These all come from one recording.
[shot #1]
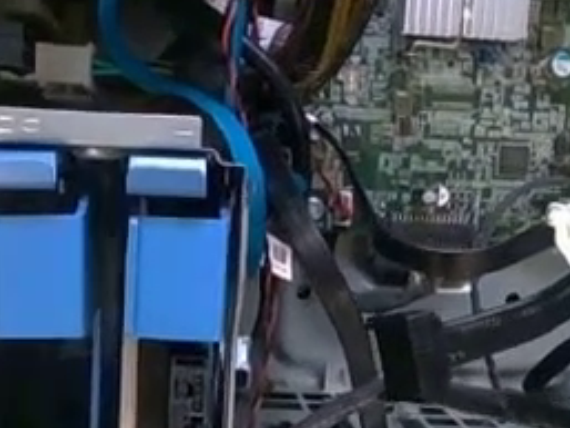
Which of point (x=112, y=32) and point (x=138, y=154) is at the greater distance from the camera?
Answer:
Point (x=112, y=32).
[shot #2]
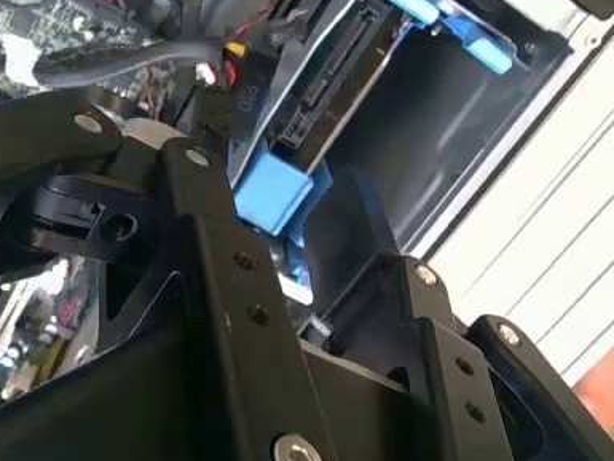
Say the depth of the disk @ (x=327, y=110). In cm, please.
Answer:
22.0 centimeters.
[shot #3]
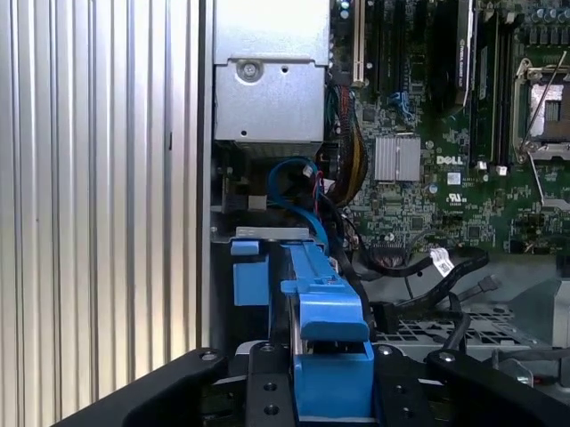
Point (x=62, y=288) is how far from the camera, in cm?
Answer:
37.1 centimeters.
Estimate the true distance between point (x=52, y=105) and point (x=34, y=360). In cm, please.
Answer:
27.3 centimeters.
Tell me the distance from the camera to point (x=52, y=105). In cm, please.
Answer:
36.1 centimeters.
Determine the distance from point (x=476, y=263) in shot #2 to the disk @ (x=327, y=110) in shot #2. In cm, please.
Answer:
26.1 centimeters.
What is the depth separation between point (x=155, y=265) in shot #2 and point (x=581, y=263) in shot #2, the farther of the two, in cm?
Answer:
36.0 centimeters.
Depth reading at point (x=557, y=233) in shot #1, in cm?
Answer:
22.1 centimeters.
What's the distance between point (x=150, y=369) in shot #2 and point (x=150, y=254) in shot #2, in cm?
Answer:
4.0 centimeters.
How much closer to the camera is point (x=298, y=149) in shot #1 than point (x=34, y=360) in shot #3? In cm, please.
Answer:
12.8 centimeters.
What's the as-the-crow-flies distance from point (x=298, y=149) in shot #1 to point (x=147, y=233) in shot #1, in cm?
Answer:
7.6 centimeters.
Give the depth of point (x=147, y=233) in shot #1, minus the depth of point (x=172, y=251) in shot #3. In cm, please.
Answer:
-18.8 centimeters.
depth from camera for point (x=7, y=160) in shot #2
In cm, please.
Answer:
8.9 centimeters.
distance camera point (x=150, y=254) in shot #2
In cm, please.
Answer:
11.2 centimeters.
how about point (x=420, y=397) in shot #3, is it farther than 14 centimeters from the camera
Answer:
No.
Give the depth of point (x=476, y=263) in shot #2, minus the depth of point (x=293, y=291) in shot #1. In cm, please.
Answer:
11.5 centimeters.
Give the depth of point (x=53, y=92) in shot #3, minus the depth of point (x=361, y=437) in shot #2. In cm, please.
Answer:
27.7 centimeters.
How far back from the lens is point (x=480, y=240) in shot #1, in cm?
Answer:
32.7 centimeters.
